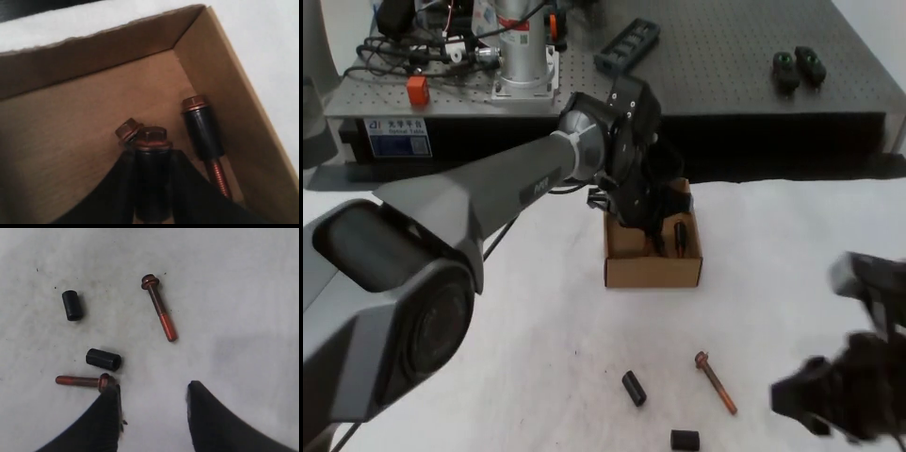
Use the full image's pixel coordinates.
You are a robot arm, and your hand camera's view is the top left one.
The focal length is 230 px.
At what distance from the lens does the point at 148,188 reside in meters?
0.10

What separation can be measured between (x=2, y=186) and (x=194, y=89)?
0.14 m

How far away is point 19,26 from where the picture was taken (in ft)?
0.49

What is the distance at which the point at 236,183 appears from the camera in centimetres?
16.5

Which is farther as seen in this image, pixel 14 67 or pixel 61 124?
pixel 61 124

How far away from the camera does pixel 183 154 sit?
0.354ft

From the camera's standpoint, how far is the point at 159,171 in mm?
104

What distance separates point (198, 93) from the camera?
0.548 feet

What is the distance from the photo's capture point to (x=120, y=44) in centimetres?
13.2

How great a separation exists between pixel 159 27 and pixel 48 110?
0.276 feet

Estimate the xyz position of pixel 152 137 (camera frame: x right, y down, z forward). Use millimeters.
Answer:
(1, 17, 109)

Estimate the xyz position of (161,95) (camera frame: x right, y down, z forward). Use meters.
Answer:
(0.008, -0.004, 0.164)

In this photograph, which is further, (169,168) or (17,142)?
(17,142)

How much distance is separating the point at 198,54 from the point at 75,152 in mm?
99

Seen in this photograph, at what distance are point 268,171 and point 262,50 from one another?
10.9cm

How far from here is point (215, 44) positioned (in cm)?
13.3

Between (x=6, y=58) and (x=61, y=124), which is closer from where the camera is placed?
(x=6, y=58)
